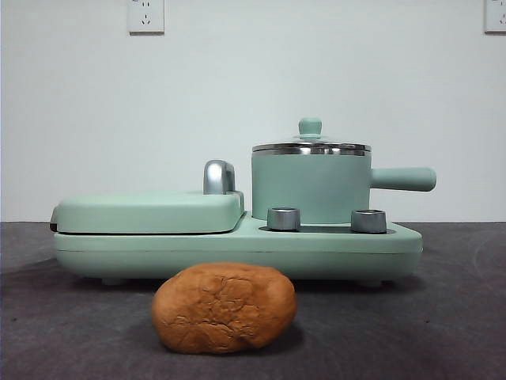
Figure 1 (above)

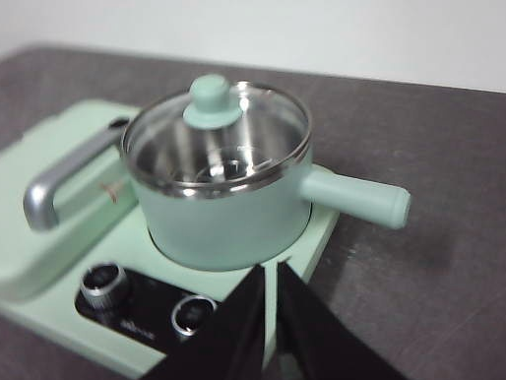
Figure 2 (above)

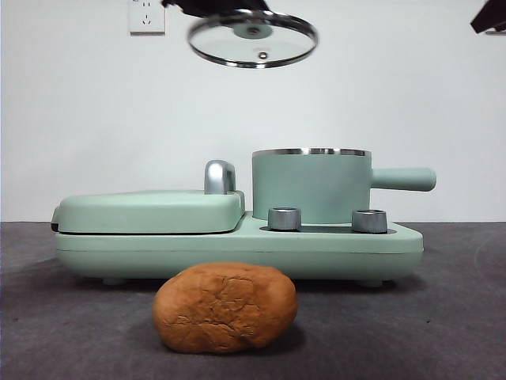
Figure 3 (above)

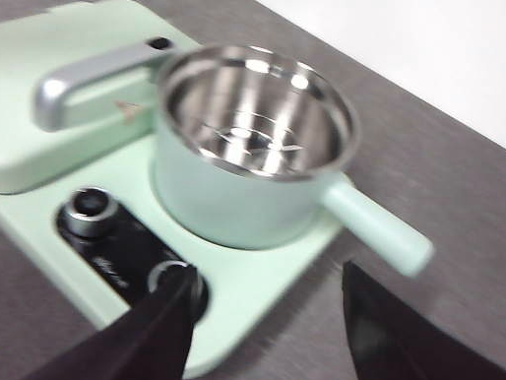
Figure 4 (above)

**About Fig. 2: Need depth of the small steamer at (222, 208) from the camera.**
Around 12.7 inches.

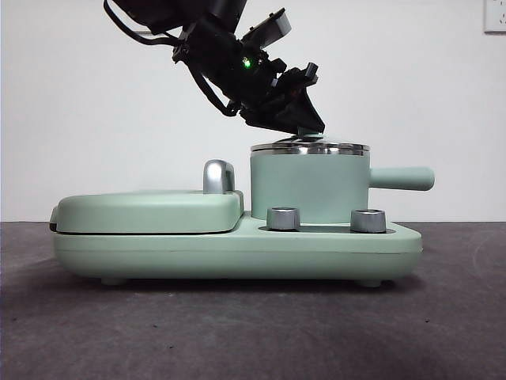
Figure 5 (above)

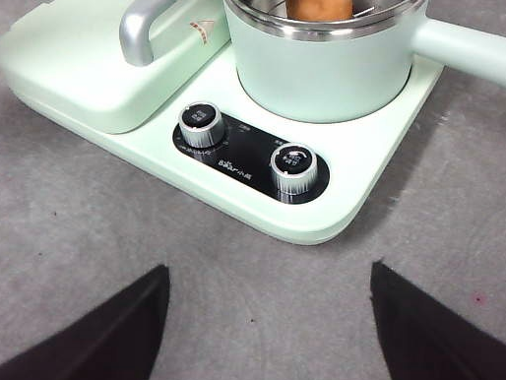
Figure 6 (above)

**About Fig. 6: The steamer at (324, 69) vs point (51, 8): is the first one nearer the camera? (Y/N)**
Y.

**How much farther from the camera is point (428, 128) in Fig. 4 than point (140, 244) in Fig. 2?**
9.2 inches.

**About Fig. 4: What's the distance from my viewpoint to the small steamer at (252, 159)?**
Around 15.0 inches.

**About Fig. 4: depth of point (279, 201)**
Around 12.1 inches.

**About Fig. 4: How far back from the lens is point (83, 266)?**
Around 12.1 inches.

